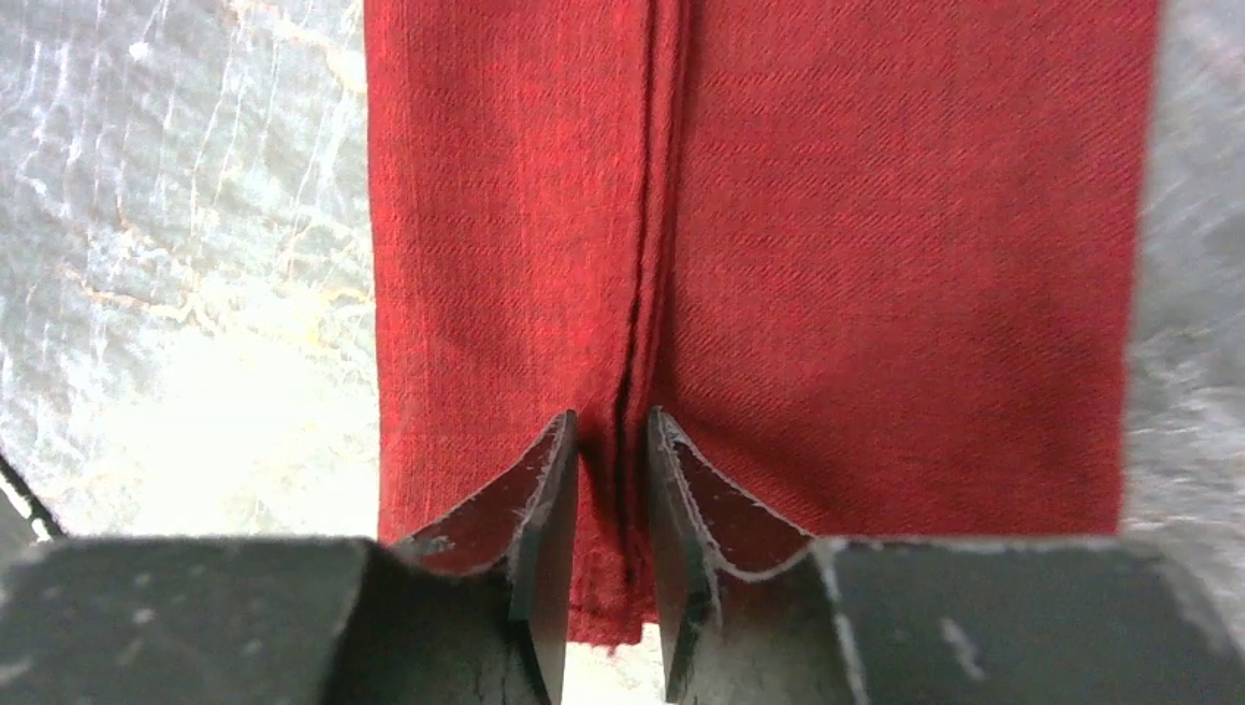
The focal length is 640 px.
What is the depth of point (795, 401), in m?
0.141
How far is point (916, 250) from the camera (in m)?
0.131
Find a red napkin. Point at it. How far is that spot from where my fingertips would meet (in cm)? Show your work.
Where the fingertips would meet: at (612, 426), depth: about 15.0 cm
Red napkin: at (753, 213), depth: about 14.0 cm
Ahead = object depth - fingertip depth = 14.0 - 15.0 = -1.0 cm
Right of the fingertips: about 3.1 cm
Down from the fingertips: about -4.8 cm
Distance = sqrt(ahead^2 + right^2 + down^2) = sqrt((-1.0)^2 + 3.1^2 + (-4.8)^2) = 5.8 cm
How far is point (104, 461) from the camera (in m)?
0.222
